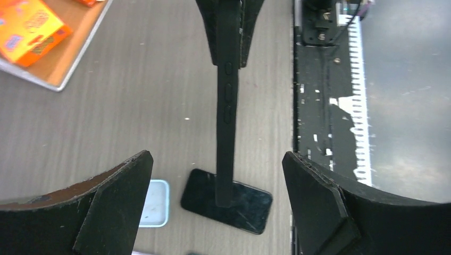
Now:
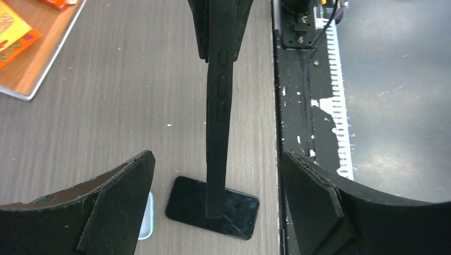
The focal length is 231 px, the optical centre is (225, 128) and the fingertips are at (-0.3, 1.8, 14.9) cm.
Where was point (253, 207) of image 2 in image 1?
[266, 203]
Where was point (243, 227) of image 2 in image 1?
[256, 221]
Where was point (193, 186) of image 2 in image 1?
[208, 178]
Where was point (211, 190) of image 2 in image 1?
[219, 185]
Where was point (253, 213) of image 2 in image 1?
[266, 209]
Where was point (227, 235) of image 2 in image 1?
[239, 229]
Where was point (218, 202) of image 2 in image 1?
[227, 197]
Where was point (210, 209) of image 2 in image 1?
[219, 203]
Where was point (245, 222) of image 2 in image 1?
[257, 217]
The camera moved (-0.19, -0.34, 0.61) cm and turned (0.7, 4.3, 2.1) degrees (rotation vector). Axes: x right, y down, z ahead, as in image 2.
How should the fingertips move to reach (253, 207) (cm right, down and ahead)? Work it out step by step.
In image 1: (266, 203)
Lens distortion: small
With the camera's turn undone = (266, 203) rotated by (-0.7, -4.3, -2.1) degrees = (251, 204)
Parallax in y = 204 - 207 = -3 px, too small to triangulate
Depth: about 38.0 cm
Right of the camera: about 4.7 cm
Down from the camera: about 13.2 cm
Offset = (right, down, depth) - fingertips = (4.7, 13.2, 38.0) - (-0.3, 1.8, 14.9) = (5.0, 11.4, 23.1) cm
Between the fingers? no
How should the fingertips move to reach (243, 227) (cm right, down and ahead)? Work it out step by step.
In image 1: (256, 221)
Lens distortion: small
With the camera's turn undone = (256, 221) rotated by (-0.7, -4.3, -2.1) degrees = (242, 223)
Parallax in y = 223 - 227 = -4 px, too small to triangulate
Depth: about 37.2 cm
Right of the camera: about 3.0 cm
Down from the camera: about 16.1 cm
Offset = (right, down, depth) - fingertips = (3.0, 16.1, 37.2) - (-0.3, 1.8, 14.9) = (3.3, 14.3, 22.3) cm
Between the fingers? no
